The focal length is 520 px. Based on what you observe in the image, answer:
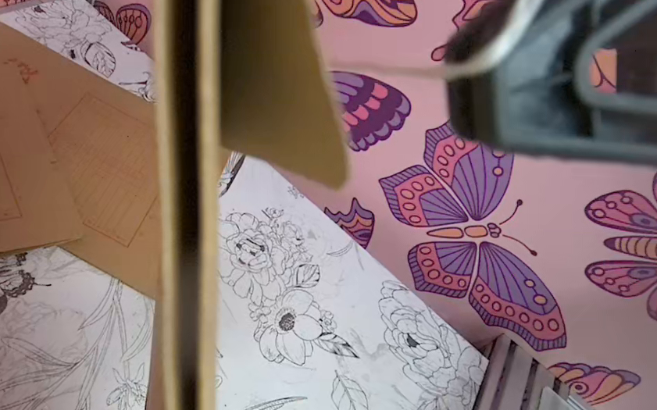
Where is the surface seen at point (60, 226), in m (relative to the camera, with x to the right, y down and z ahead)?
(-0.256, 0.019, 0.458)

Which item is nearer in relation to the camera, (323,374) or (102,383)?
(102,383)

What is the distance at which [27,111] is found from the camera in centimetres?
51.6

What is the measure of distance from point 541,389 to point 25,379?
1.841 feet

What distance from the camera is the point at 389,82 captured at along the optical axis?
2.037ft

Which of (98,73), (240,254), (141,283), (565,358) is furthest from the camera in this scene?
(565,358)

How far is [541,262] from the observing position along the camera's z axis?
63.7 cm

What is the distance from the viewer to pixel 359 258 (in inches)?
26.00

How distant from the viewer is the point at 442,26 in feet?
1.892

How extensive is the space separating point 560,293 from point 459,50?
1.986 ft

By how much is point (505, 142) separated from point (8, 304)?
17.02 inches

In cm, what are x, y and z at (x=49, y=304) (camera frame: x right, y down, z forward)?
(-24.2, 8.2, 41.3)

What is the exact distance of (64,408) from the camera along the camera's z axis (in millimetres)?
373

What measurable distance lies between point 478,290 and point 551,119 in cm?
61.7

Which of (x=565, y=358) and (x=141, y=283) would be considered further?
(x=565, y=358)

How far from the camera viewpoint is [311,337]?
0.549 m

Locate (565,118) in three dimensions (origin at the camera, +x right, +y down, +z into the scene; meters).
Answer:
(0.034, -0.012, 0.092)

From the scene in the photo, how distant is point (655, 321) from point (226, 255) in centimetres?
43.2

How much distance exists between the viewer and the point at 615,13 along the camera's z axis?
91 millimetres

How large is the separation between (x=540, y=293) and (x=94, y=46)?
60.4cm

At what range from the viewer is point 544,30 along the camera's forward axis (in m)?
0.086

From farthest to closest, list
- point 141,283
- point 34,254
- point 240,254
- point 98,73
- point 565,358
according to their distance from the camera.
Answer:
1. point 565,358
2. point 98,73
3. point 240,254
4. point 141,283
5. point 34,254

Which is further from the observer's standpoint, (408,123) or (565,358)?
(565,358)
